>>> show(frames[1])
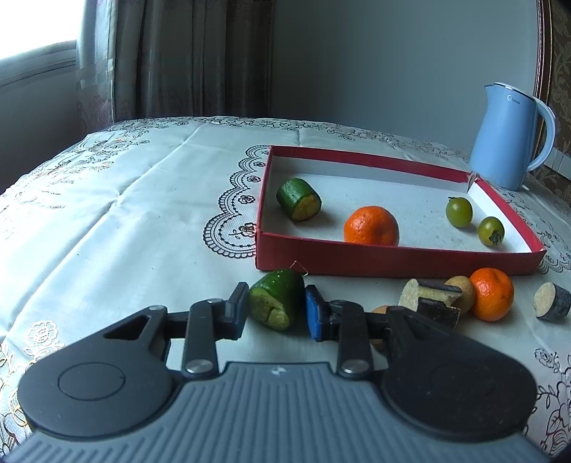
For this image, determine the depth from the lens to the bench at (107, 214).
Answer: About 23.4 cm.
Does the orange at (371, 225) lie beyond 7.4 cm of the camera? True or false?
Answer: True
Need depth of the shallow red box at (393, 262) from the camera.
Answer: About 17.8 cm.
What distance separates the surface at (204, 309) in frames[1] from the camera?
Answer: Roughly 9.5 cm from the viewpoint.
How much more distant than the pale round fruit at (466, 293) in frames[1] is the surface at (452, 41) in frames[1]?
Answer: That's about 60.0 cm.
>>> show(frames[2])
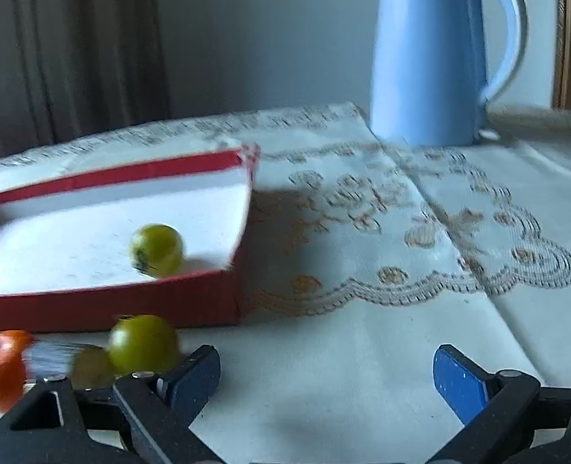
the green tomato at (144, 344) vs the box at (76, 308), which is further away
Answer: It would be the box.
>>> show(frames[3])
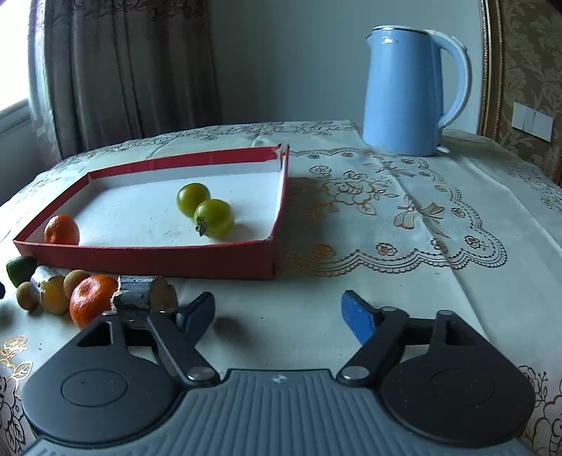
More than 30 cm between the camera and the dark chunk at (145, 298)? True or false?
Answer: False
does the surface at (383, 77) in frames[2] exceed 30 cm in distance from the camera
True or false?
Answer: True
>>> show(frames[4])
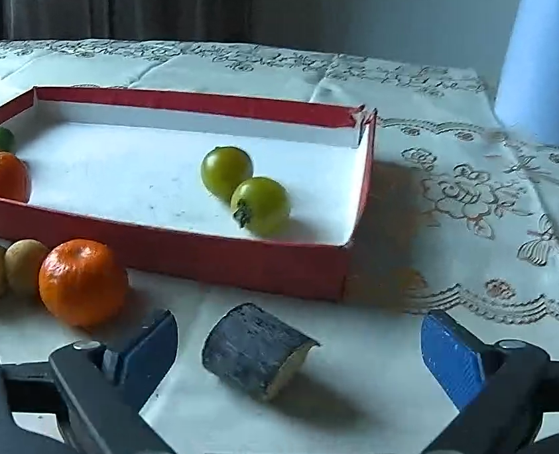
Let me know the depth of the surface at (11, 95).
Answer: That's 50.8 cm.
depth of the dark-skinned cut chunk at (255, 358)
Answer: It's 18.1 cm away.
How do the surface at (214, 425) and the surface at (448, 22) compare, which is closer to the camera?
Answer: Pretty sure it's the surface at (214, 425).
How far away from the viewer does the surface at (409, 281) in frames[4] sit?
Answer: Looks like 26.9 cm.
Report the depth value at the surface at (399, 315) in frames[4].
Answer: Close to 24.7 cm.
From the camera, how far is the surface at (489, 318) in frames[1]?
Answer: About 14.6 cm from the camera.
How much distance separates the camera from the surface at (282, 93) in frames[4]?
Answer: Close to 52.6 cm.
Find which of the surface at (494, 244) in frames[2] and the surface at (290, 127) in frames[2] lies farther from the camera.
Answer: The surface at (290, 127) in frames[2] is further.
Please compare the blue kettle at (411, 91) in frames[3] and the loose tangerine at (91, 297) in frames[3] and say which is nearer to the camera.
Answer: The loose tangerine sits closer.
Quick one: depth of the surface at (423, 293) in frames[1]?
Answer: About 14.1 cm.
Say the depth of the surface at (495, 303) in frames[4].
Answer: Depth: 25.3 cm.
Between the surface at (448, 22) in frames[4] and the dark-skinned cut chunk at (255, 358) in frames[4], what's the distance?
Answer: The distance is about 113.0 cm.
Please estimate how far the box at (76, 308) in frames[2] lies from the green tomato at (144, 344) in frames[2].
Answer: 6.3 cm or so.
